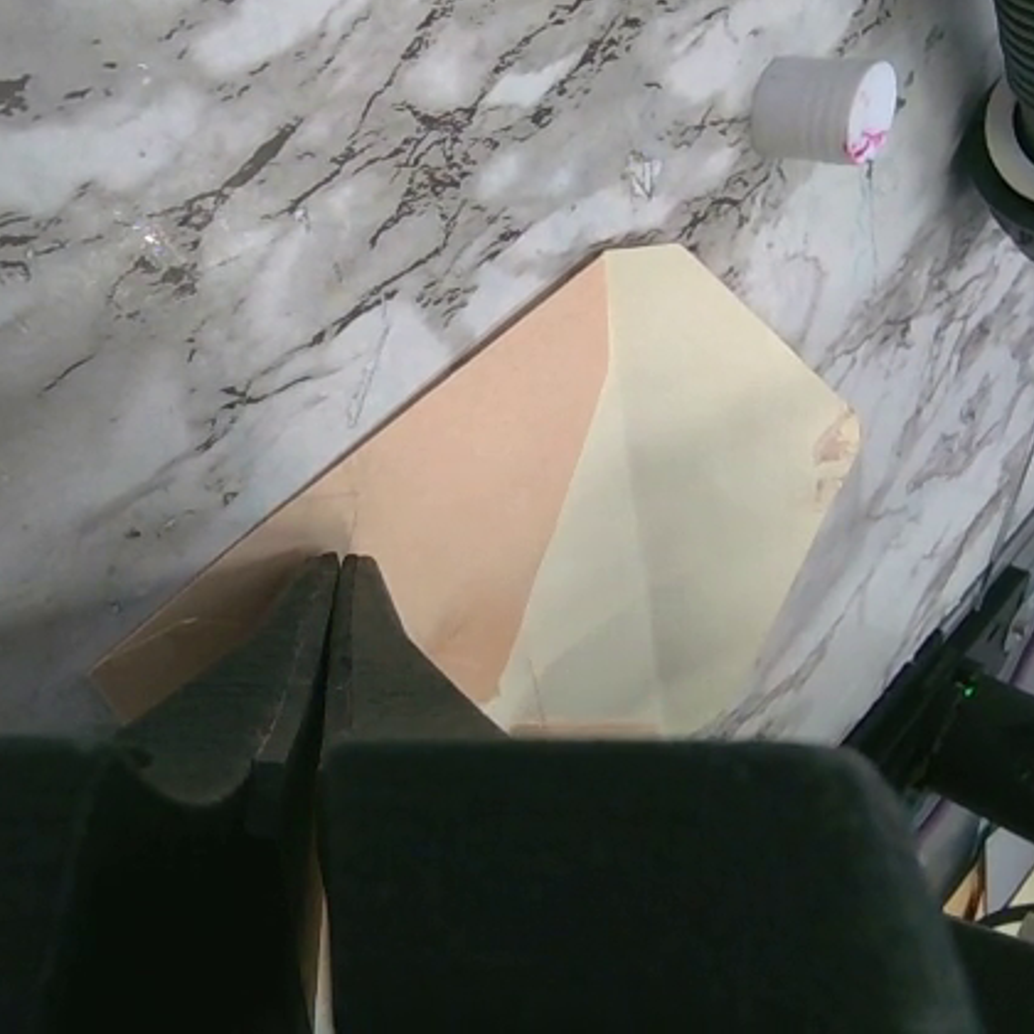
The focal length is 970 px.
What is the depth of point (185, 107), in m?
0.113
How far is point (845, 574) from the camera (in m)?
0.328
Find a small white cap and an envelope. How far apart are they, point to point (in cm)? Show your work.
Small white cap: pixel (823, 109), depth ≈ 18.5 cm
Envelope: pixel (587, 518), depth ≈ 20.2 cm
Gap across the image ≈ 9.1 cm
Depth gap = 20.2 − 18.5 = 1.7 cm
Straight-line distance = √(gap across the image² + depth gap²) = √(9.1² + 1.7²) = 9.3 cm
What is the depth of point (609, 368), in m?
0.188
